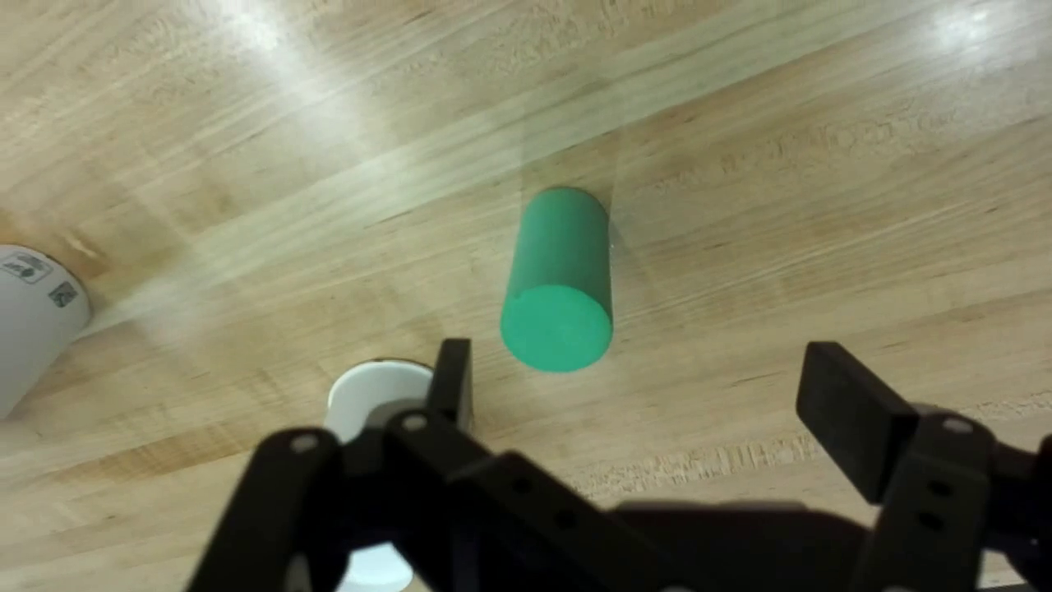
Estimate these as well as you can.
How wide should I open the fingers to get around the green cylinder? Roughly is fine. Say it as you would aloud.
Four centimetres

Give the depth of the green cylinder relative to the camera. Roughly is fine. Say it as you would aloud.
Nineteen centimetres

